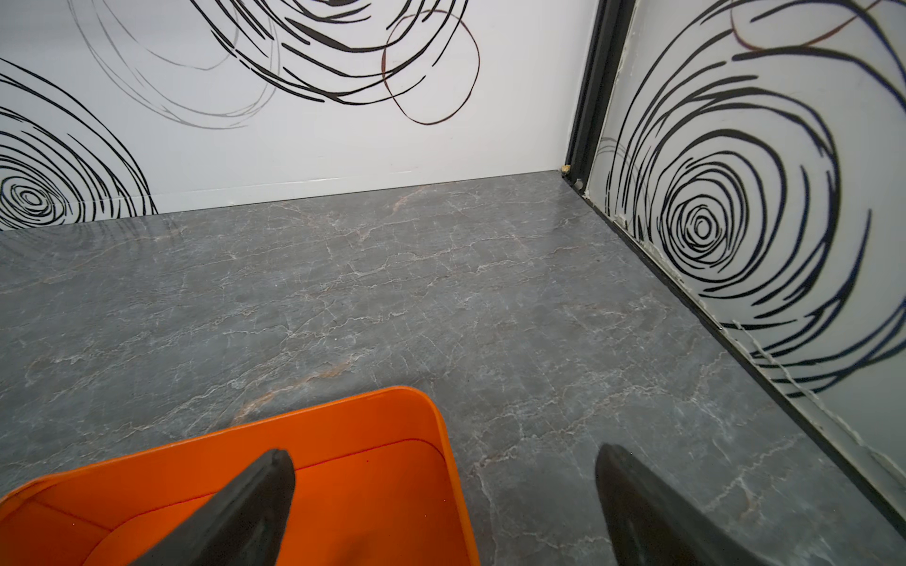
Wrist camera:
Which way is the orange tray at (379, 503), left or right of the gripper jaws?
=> Left
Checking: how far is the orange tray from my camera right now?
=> 0.165 m
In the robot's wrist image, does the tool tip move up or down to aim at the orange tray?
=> Down
